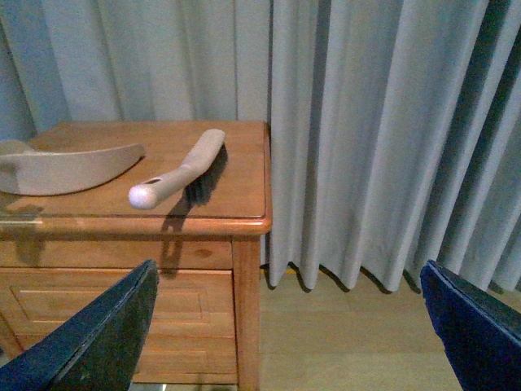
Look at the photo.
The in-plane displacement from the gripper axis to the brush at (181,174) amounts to 3.9 inches to the left and 3.6 inches down.
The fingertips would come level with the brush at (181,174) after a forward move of 10.3 inches.
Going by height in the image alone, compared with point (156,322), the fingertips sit higher.
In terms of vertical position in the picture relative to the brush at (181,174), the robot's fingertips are further down.
